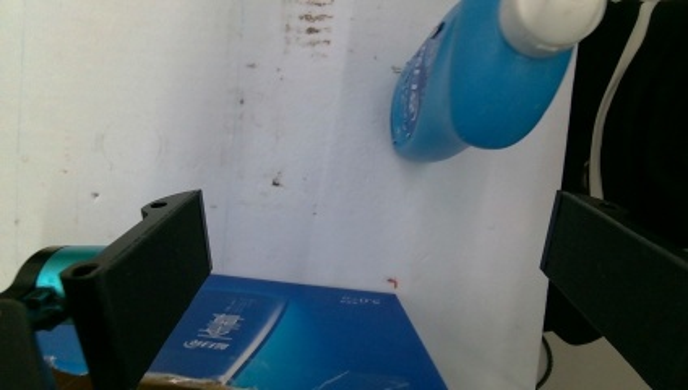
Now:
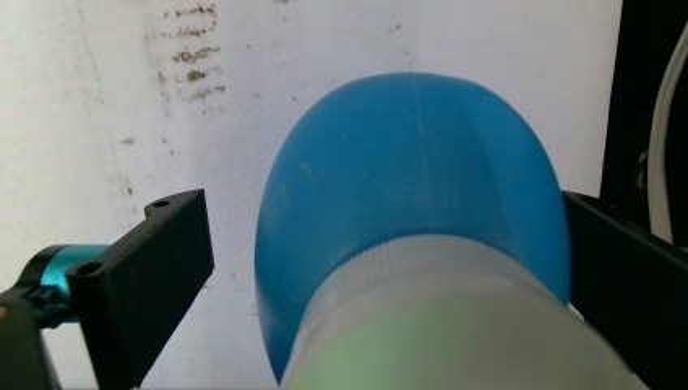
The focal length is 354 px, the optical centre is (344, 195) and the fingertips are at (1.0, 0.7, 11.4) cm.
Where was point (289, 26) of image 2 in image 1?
[380, 12]
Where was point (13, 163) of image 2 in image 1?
[158, 67]
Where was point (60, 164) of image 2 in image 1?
[194, 74]
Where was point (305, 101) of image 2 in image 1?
[383, 61]
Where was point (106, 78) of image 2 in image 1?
[248, 21]
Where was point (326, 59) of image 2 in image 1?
[401, 37]
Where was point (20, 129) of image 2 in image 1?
[173, 44]
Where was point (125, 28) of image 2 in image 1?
out of view
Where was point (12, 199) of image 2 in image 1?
[147, 93]
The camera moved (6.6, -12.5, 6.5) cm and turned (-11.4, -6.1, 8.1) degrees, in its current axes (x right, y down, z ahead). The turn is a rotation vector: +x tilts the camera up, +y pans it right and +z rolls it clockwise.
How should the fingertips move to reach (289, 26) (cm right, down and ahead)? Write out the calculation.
Match in image 1: (380, 12)
Lens distortion: small
Without the rotation = (380, 12) rotated by (11.4, 6.1, -8.1) degrees = (391, -99)
Disparity in y = -99 - 26 = -125 px
Pixels from centre = -99 - 195 = -294 px
Depth = (focal length × move down - pixels from centre × move ahead) / disparity = (354 × (-12.5) - (-294) × 6.5) / (-125) = (-4425 - (-1911)) / (-125) = -2514 / (-125) = 20.1 cm
Right of the camera = (x - centre x) × depth / focal length = (289 - 344) × 20.1 / 354 = -3.1 cm
Down from the camera = (y - centre y) × depth / focal length = (26 - 195) × 20.1 / 354 = -9.6 cm
Offset = (right, down, depth) - fingertips = (-3.1, -9.6, 20.1) - (1.0, 0.7, 11.4) = (-4.1, -10.3, 8.7) cm
Is that point where the fingertips would close? no
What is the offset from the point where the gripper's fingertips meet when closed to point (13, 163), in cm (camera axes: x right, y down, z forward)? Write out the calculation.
Match in image 1: (158, 67)
Lens distortion: small
Without the rotation = (158, 67) rotated by (11.4, 6.1, -8.1) degrees = (169, 17)
Disparity in x = 169 - 13 = 156 px
Pixels from centre = 169 - 344 = -175 px
Depth = (focal length × move right - pixels from centre × move ahead) / disparity = (354 × 6.6 - (-175) × 6.5) / 156 = (2336.4 - (-1137.5)) / 156 = 3473.9 / 156 = 22.3 cm
Right of the camera ≈ -21.1 cm
Down from the camera ≈ -2.0 cm
Offset = (right, down, depth) - fingertips = (-21.1, -2.0, 22.3) - (1.0, 0.7, 11.4) = (-22.1, -2.7, 10.9) cm
Is that point where the fingertips would close? no
